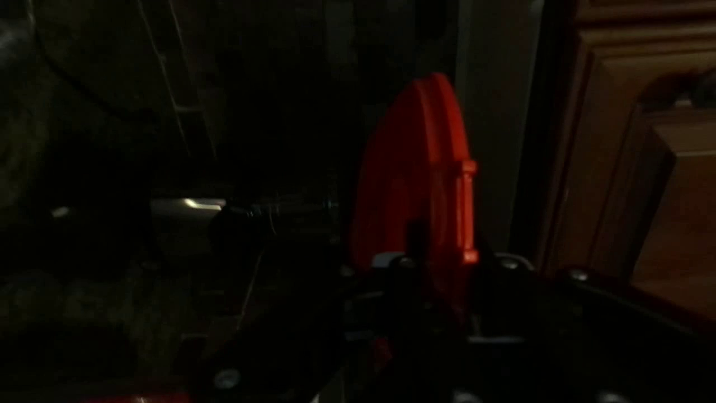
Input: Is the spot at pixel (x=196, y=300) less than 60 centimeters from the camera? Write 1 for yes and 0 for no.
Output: 0
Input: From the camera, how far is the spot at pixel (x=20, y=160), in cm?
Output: It's 42 centimeters away.
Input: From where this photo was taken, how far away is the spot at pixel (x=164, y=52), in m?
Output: It's about 0.70 meters away.
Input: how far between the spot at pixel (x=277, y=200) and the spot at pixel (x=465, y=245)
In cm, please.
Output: roughly 53 centimeters
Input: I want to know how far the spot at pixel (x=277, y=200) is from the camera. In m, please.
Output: That's 0.64 meters.
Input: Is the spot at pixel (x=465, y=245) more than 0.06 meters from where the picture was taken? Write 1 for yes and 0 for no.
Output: 1
